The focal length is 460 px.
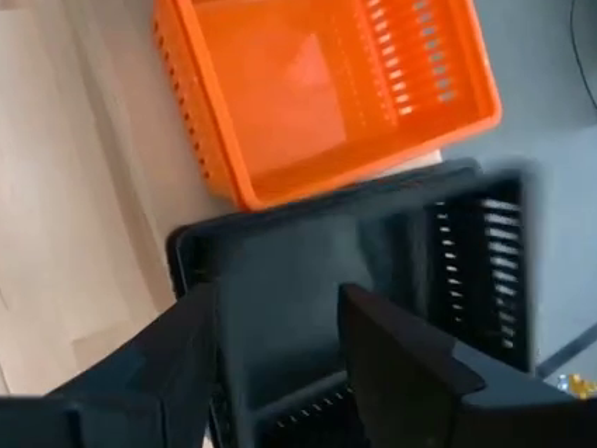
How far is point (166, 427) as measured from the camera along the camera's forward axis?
2.20 inches

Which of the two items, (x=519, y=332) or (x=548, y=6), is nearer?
(x=519, y=332)

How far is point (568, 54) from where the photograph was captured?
1.767 metres

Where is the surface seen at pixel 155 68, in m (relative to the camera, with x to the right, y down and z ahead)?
(-0.070, -0.076, 0.215)

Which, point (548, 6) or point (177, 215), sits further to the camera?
point (548, 6)

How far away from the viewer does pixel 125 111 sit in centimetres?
20.7

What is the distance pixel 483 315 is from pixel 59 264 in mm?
286

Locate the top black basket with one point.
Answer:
(384, 290)

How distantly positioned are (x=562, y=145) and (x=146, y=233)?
173.3 centimetres

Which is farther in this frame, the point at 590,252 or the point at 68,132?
the point at 590,252

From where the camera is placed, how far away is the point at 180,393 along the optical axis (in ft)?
0.208

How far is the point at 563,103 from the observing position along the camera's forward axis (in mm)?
1735

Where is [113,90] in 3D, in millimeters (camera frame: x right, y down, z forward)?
(-87, -63, 205)

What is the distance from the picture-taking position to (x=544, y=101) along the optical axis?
5.492 feet

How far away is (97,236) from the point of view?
1.086 ft

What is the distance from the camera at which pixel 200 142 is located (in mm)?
202

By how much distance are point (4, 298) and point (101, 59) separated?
19.4 cm

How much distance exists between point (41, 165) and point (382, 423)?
0.312 metres
